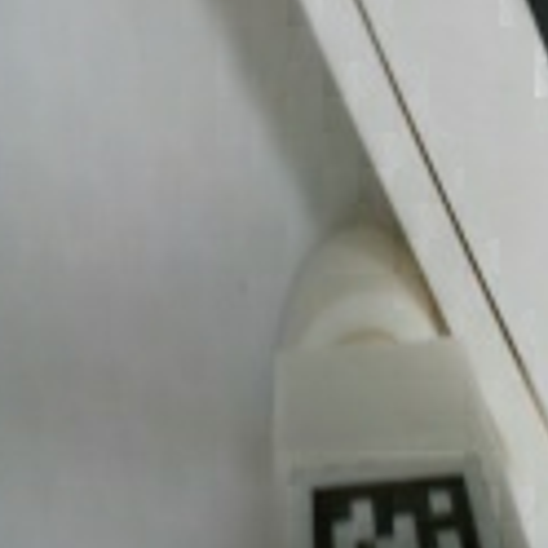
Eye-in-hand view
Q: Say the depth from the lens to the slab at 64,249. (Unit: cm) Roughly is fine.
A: 15cm.
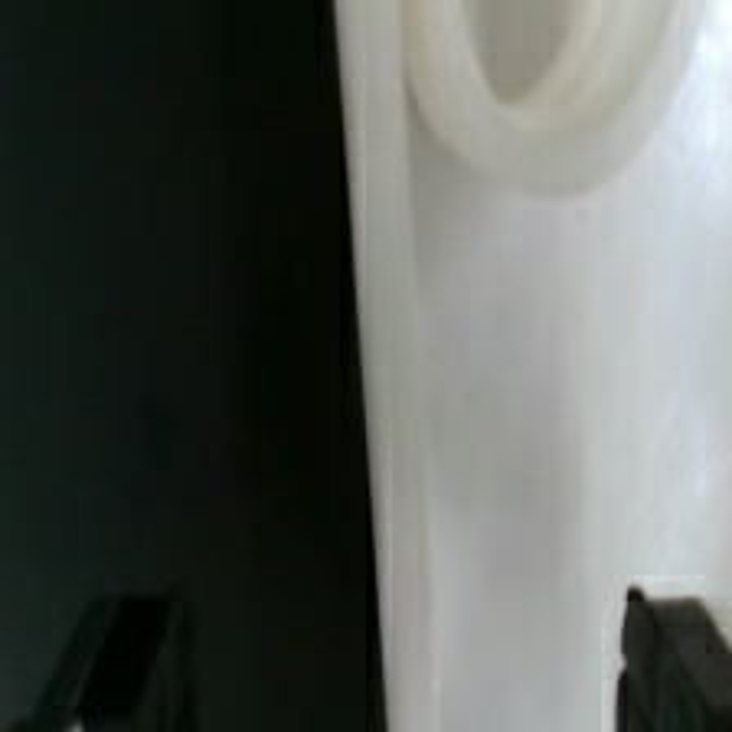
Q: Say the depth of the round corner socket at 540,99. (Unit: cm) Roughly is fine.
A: 9cm.
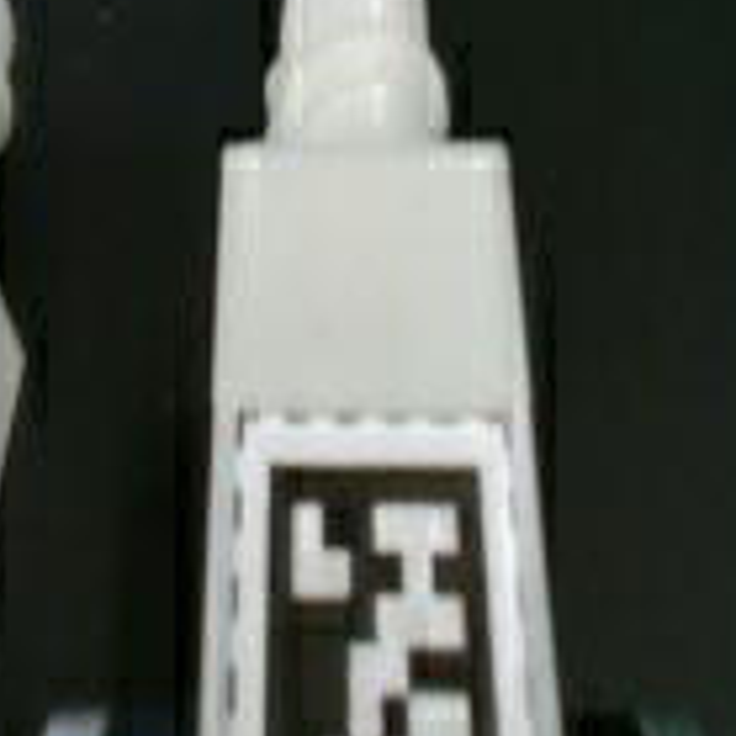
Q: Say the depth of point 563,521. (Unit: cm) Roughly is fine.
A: 11cm.
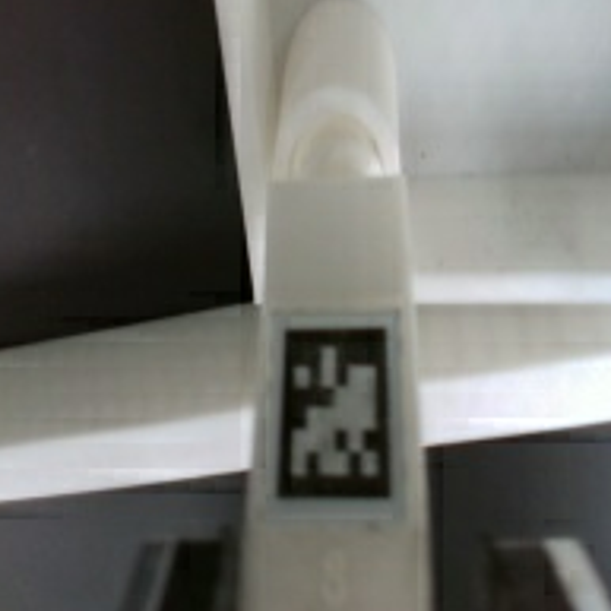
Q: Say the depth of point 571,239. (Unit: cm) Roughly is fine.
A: 14cm.
